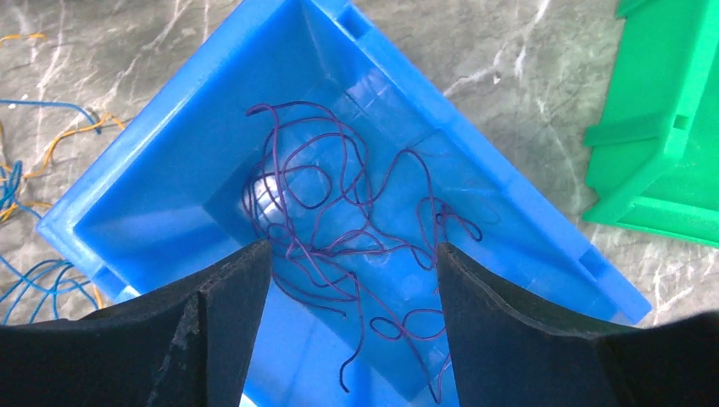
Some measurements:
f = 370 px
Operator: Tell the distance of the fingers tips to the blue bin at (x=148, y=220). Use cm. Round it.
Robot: 11 centimeters.
